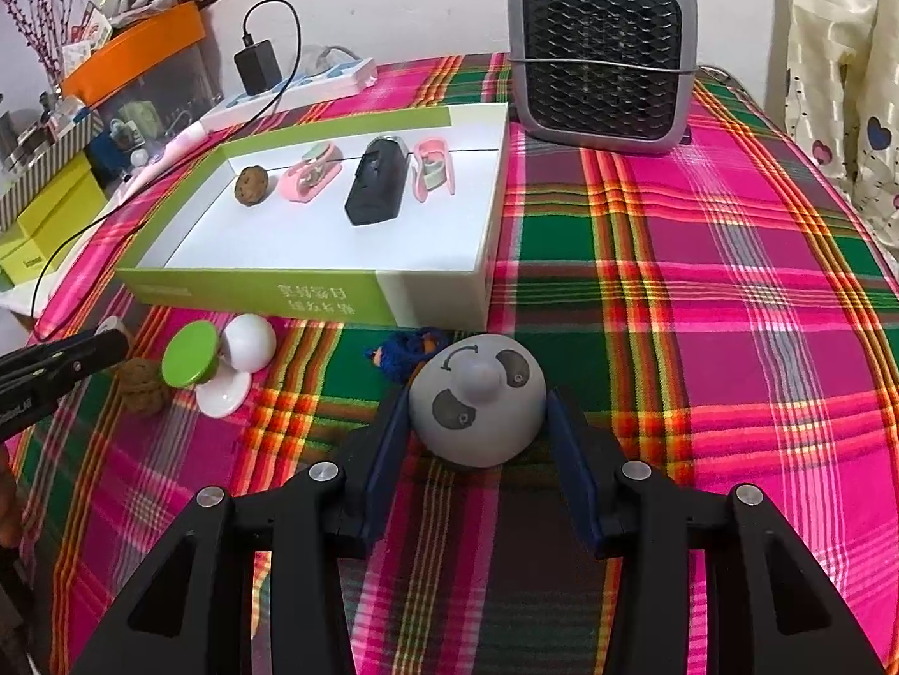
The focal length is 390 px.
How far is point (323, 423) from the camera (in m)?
0.138
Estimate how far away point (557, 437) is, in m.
0.099
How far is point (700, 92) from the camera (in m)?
0.324
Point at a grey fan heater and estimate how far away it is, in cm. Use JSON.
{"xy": [603, 29], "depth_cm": 17.5}
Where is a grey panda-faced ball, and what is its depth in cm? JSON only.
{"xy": [479, 397], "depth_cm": 10.9}
